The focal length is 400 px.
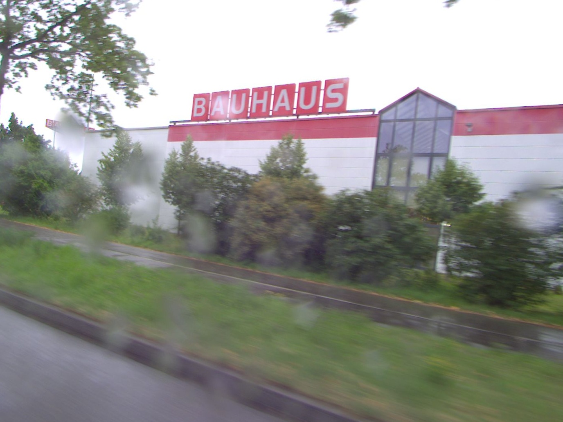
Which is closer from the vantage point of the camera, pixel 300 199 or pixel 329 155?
pixel 300 199

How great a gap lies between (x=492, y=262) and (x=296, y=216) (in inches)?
217

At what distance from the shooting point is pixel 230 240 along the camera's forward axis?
14614mm

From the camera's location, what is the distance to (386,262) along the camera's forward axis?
11848 mm

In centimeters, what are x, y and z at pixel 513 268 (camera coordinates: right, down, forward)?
(568, 138, 1054)

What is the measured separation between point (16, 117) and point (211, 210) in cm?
3968

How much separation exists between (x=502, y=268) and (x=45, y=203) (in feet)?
72.2

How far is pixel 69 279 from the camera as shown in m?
6.48

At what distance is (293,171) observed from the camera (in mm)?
23580

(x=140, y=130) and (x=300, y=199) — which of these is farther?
(x=140, y=130)

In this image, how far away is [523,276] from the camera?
10.5 metres

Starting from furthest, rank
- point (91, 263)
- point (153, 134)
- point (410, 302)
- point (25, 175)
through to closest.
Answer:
point (153, 134) → point (25, 175) → point (410, 302) → point (91, 263)

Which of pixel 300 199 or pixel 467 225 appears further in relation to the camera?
pixel 300 199

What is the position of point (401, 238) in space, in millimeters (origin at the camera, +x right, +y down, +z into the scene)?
(3495, 785, 12334)

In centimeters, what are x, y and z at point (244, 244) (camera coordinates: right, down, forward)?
(-131, 115, 1419)

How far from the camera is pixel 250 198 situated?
47.1 ft

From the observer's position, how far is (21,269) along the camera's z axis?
6.84 meters

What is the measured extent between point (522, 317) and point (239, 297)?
22.7 feet

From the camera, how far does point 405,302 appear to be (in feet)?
36.1

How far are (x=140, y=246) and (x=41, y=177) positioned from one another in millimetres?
11086

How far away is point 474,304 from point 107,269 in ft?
30.1

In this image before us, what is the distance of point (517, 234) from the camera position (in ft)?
34.8

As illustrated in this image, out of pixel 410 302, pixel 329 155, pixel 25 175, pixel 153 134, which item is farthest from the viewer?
pixel 153 134
